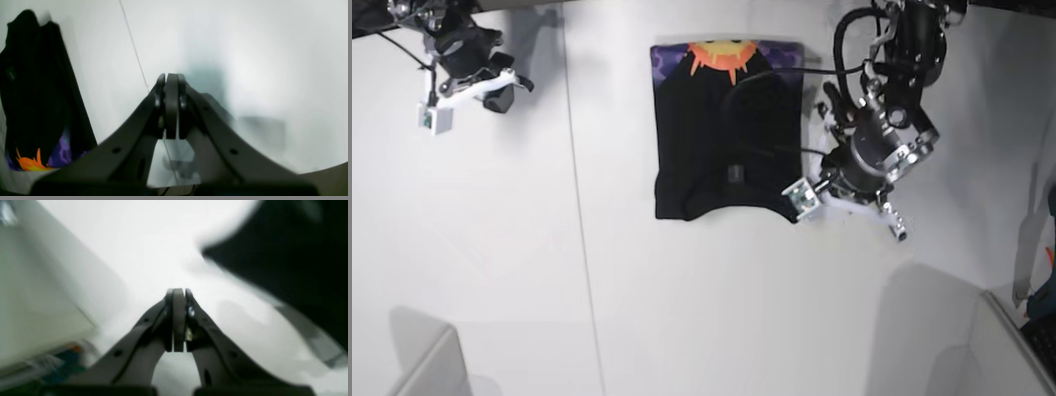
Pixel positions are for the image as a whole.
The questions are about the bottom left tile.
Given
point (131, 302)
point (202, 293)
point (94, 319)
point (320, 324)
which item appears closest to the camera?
point (320, 324)

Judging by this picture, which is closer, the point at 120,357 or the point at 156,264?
the point at 120,357

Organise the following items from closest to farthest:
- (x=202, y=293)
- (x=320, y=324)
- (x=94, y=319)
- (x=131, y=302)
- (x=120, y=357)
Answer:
(x=120, y=357)
(x=320, y=324)
(x=202, y=293)
(x=131, y=302)
(x=94, y=319)

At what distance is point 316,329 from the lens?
15.0 centimetres

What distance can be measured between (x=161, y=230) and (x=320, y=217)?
7.27 inches

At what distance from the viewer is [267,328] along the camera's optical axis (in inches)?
6.92

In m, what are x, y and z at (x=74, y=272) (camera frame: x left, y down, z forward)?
(0.285, -0.076, 0.412)

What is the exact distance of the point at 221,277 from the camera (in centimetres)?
19.1

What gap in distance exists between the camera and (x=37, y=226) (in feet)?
1.609

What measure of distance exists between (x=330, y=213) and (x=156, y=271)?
0.212 meters

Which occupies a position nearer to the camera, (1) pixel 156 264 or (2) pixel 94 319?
(1) pixel 156 264

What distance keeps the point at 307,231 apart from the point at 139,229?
225 millimetres

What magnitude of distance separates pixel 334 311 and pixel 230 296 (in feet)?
0.326

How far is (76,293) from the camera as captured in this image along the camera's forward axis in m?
0.438

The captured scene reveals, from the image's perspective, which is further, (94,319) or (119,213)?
(94,319)

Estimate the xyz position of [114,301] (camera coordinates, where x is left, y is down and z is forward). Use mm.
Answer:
(142, 3, 335)

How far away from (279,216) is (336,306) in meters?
0.104

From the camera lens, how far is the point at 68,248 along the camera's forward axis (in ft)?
1.321

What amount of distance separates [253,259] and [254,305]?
5.4 cm

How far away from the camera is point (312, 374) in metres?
0.159

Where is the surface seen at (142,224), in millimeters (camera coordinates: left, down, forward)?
(58, -125, 245)

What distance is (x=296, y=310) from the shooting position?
157mm

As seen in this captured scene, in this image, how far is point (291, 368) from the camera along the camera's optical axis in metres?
0.170
